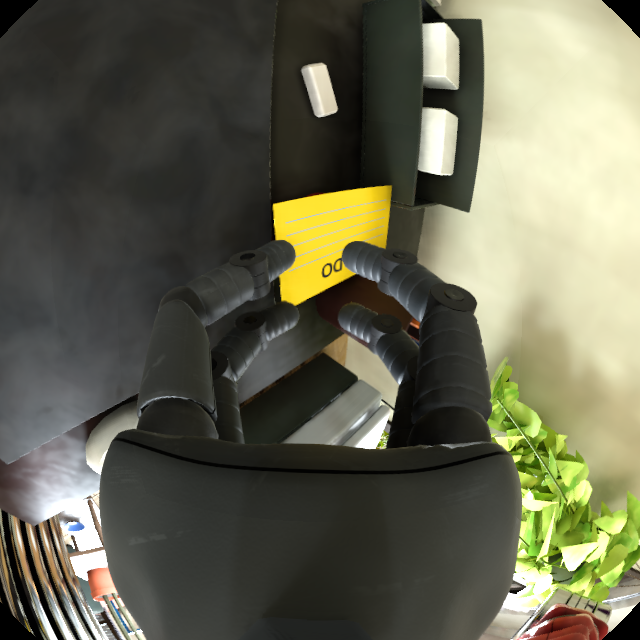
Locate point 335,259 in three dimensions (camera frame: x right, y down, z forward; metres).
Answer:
(0.012, -0.047, 0.196)

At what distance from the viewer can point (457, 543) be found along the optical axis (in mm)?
21

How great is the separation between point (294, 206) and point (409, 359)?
109mm

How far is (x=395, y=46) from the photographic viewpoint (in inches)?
4.74

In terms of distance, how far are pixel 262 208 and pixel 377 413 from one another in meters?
0.312

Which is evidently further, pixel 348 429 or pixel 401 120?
pixel 348 429

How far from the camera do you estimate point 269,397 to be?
1.210ft

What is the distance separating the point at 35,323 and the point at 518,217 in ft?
1.650

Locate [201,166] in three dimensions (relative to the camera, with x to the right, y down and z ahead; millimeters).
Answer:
(-64, -83, 112)

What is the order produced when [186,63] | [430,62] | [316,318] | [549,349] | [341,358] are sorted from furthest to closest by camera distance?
[341,358] > [549,349] > [316,318] > [430,62] > [186,63]

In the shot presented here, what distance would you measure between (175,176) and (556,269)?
0.448 m

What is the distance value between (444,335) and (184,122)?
0.150 meters

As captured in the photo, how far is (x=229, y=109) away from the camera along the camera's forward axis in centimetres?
10.3

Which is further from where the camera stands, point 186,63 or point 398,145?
point 398,145

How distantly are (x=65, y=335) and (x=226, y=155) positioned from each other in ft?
0.447

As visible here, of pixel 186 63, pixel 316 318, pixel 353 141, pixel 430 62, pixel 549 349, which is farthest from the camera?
pixel 549 349

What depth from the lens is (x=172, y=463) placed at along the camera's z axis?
0.099 ft

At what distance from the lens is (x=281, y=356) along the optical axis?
26.4 centimetres

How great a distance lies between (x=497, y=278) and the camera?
341 millimetres

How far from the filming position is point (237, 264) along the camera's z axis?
9.6 centimetres

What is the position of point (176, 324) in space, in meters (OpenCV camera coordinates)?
(-0.040, 0.001, 0.064)

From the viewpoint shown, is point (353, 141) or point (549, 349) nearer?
point (353, 141)

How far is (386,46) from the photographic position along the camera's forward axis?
0.125 metres
